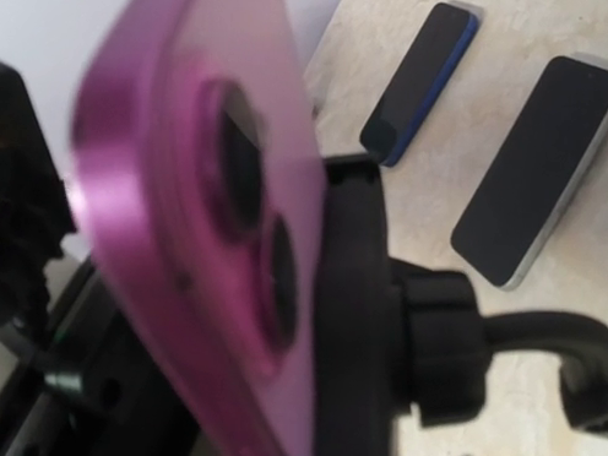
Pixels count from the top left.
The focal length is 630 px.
**Question:** Going by the picture, should the grey-edged phone at column 526, row 188 be shifted right or left to make it more off-centre? Format: JSON
**Answer:** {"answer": "right"}

**Question:** If a crop mistakenly cut the blue-edged phone at column 448, row 33 out of the photo, which half was removed, right or left? Format: JSON
**Answer:** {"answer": "right"}

